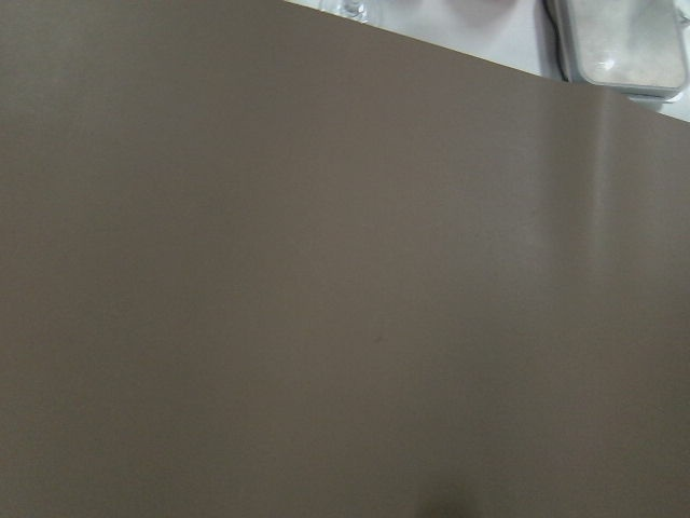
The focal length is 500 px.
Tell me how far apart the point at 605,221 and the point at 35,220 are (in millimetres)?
473

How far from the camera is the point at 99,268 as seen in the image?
37.9cm

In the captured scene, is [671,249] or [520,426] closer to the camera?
[520,426]

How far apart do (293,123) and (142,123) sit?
0.121m

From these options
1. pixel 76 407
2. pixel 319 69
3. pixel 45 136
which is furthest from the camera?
pixel 319 69

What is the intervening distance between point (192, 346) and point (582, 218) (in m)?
0.349

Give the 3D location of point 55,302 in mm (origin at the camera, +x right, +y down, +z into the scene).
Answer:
(-214, 30, 370)

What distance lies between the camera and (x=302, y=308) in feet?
1.300

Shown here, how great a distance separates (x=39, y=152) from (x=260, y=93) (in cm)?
17.8

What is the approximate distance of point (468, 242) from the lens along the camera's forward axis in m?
0.427

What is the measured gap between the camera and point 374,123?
43.2 cm

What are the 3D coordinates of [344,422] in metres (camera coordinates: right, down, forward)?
(-0.001, 0.124, 0.386)

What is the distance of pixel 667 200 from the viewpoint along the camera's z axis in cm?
46.2

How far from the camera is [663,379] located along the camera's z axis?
17.01 inches

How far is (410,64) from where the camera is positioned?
44.7cm

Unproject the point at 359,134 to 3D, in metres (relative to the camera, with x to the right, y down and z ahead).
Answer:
(0.012, -0.109, 0.429)

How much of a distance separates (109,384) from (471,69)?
1.312 feet

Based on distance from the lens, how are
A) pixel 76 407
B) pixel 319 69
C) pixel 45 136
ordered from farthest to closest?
pixel 319 69 > pixel 45 136 > pixel 76 407

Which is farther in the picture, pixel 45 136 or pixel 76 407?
pixel 45 136

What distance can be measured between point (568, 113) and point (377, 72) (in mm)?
180

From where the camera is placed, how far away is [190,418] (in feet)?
1.215

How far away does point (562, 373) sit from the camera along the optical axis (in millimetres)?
419

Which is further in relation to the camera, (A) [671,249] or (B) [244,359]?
(A) [671,249]
